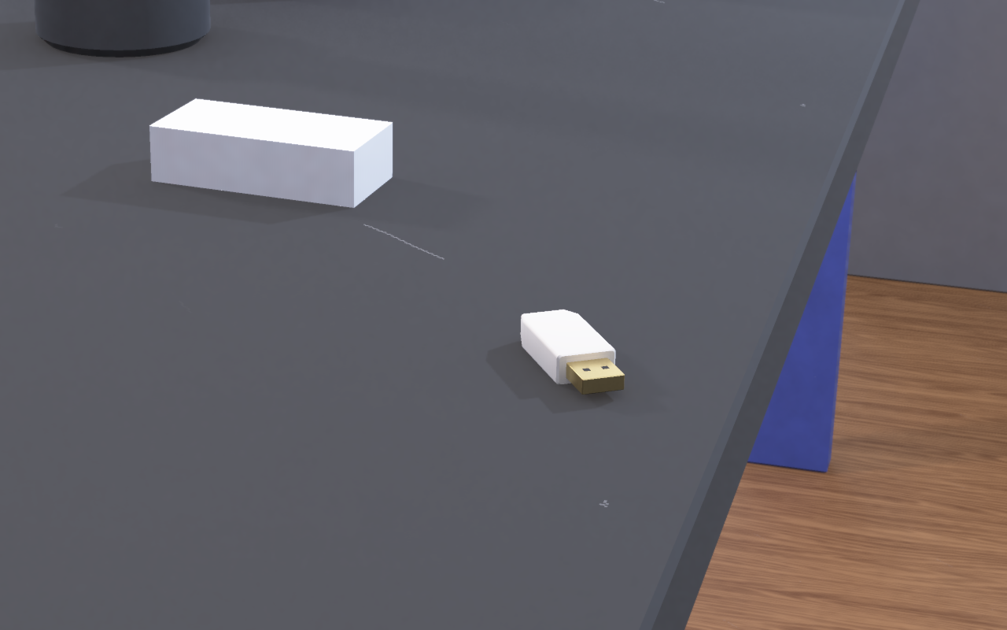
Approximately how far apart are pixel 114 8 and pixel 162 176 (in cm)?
16.3

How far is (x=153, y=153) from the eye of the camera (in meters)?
0.721

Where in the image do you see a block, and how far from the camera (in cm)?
(272, 152), 70.6 cm

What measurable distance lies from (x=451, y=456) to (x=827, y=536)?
2.009m

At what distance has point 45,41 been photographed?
88.5cm

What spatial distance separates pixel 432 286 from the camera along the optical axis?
639 mm

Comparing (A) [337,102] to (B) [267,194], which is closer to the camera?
(B) [267,194]

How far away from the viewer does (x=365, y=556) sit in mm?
481

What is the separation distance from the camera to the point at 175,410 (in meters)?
0.551

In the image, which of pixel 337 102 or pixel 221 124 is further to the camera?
pixel 337 102

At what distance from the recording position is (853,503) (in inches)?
101.19

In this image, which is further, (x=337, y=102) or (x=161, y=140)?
(x=337, y=102)

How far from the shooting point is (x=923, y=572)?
7.915 feet

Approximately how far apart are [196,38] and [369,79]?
0.084 m

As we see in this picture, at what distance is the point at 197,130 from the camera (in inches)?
28.11

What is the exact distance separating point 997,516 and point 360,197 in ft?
6.443

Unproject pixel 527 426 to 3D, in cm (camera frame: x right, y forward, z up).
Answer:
(0.6, 54.8, -2.8)

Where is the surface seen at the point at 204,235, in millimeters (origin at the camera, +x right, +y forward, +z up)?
(-94, 675, 25)
